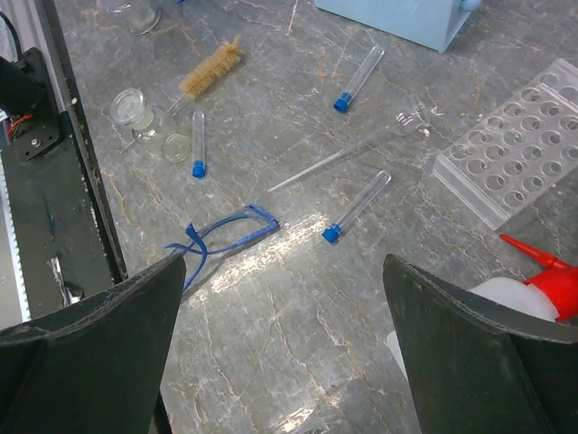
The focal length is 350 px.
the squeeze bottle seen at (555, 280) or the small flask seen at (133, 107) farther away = The small flask
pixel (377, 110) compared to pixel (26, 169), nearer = Pixel (377, 110)
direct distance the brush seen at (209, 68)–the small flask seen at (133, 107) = 12.3 centimetres
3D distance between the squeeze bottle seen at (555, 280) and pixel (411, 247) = 10.7 centimetres
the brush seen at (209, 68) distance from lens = 42.3 centimetres
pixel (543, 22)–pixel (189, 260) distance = 42.9 centimetres
